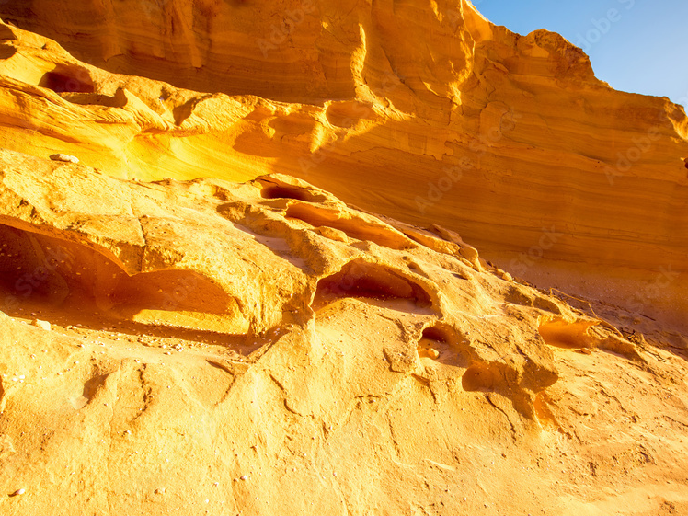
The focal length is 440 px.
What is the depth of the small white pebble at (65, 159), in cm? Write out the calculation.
Edges: (49, 156), (79, 160)
Actual size ≈ 24.3 cm
Size in the image = √((79 − 49)² + (160 − 156)²) = 30 px
Depth = focal length × actual size / size in the image = 440 × 24.3 / 30 = 356.4 cm
